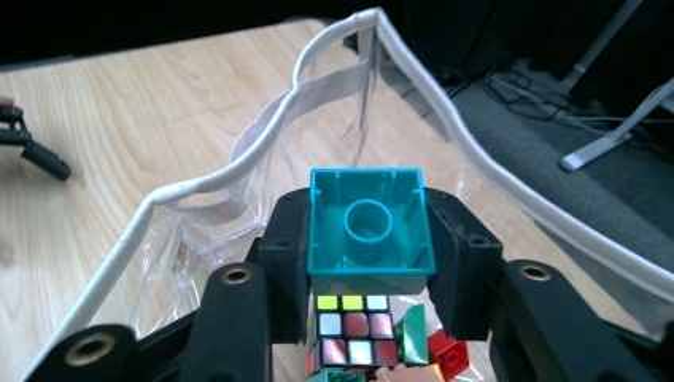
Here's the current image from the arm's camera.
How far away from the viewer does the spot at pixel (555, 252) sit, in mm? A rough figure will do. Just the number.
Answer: 385
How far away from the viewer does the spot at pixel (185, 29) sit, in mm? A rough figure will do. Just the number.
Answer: 1120
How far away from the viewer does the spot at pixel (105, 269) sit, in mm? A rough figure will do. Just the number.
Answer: 109
